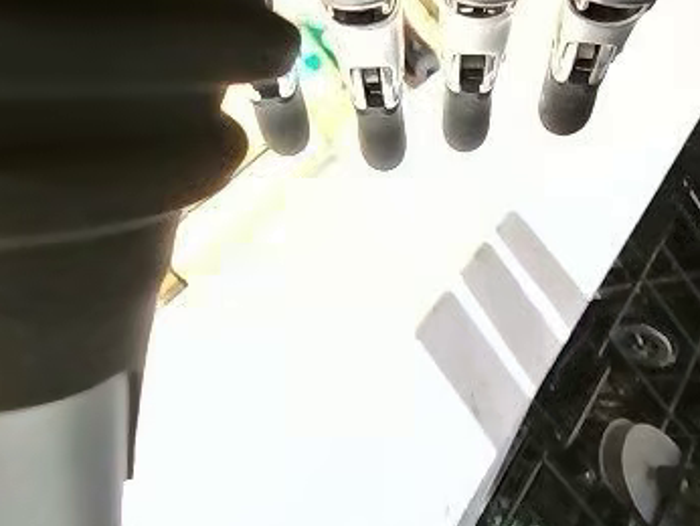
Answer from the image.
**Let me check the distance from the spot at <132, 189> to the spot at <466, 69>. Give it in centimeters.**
12.6 cm

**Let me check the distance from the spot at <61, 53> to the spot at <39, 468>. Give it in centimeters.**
4.1 cm

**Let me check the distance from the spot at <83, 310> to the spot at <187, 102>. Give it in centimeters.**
2.2 cm

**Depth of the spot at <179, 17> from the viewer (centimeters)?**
6.0 cm

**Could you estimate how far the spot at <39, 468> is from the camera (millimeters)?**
67 mm

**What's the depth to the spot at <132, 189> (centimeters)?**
6.2 cm

